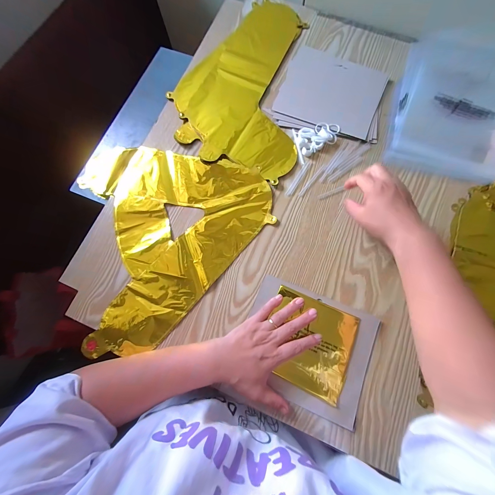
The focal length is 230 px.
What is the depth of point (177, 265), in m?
0.400
